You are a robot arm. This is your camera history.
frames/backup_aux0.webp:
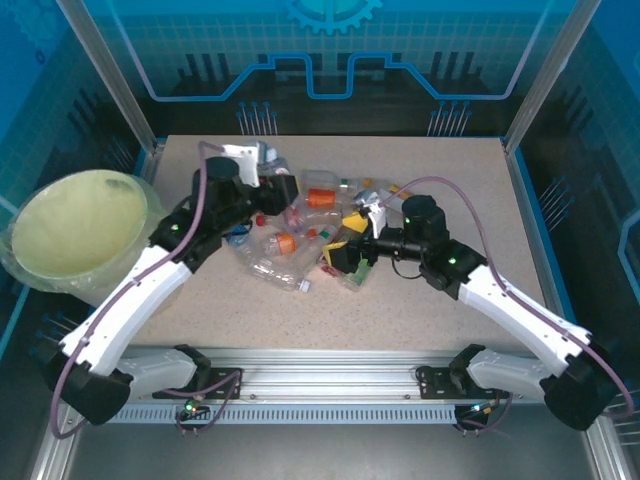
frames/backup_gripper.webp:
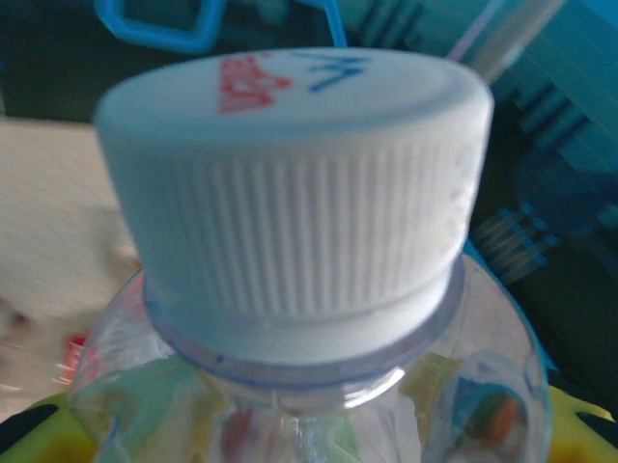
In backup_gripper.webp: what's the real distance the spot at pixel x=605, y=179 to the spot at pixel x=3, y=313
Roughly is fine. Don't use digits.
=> Eighty-one centimetres.
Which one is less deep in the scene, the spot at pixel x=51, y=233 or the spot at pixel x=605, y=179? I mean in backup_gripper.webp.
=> The spot at pixel x=51, y=233.
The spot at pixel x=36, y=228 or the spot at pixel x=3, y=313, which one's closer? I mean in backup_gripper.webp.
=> The spot at pixel x=3, y=313.
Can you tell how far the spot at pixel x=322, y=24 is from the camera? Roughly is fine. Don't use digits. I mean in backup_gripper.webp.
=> Fifty-five centimetres.
